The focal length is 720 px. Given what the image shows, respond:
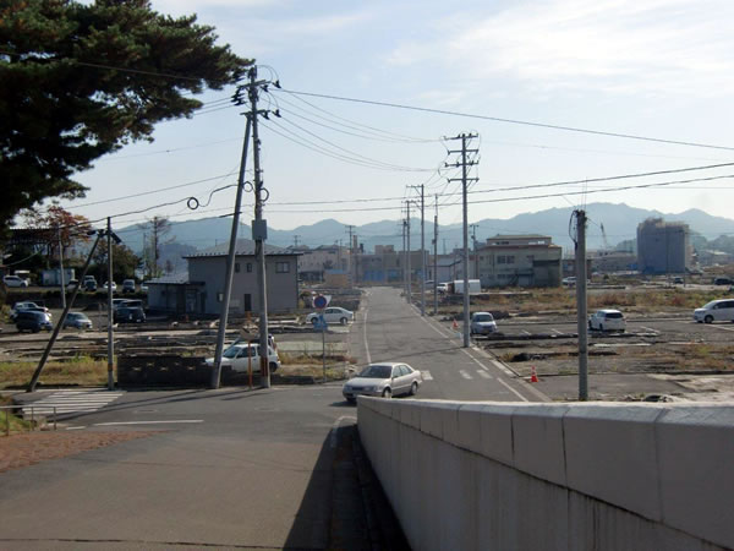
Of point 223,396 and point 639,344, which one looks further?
point 639,344

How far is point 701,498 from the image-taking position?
2240 mm

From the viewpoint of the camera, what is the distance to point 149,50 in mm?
15812

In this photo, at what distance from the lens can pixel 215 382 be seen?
98.8ft

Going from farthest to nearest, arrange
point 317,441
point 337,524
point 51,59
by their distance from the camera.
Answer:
point 317,441
point 51,59
point 337,524

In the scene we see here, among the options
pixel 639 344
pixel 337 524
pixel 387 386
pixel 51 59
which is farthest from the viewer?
pixel 639 344

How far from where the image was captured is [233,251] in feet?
99.8

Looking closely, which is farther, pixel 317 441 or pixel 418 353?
pixel 418 353

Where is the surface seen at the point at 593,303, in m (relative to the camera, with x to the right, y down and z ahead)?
(21.39, 2.59, 68.12)

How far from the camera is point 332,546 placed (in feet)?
29.3

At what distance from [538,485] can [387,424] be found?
748cm

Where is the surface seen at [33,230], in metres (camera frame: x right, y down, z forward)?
(-15.22, -2.04, 33.00)

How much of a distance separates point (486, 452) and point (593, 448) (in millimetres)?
1819

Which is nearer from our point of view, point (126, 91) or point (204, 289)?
point (126, 91)

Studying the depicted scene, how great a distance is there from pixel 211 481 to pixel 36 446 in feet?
20.2

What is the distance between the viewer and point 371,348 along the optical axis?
1710 inches

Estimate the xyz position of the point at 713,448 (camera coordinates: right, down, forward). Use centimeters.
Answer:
(105, 53, 220)

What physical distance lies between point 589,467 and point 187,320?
6246 cm

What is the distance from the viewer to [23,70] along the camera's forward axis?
13.8m

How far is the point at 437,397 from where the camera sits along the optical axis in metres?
25.6

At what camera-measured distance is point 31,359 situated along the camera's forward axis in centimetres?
3938

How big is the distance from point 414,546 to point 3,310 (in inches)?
2714

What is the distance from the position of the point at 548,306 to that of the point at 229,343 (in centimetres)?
3687
